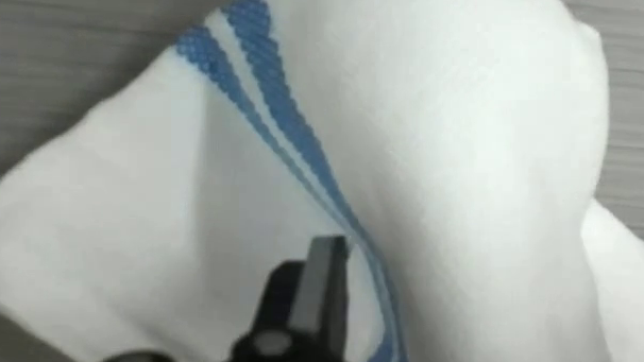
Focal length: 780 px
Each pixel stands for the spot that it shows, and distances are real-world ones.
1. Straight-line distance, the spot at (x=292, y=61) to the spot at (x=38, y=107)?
2.5 inches
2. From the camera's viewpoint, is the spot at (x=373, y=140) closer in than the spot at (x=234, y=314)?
Yes
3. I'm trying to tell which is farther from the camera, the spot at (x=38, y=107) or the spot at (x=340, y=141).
The spot at (x=38, y=107)
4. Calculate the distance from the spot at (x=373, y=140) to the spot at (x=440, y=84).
0.7 inches
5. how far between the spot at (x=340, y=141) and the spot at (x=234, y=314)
2.1 inches
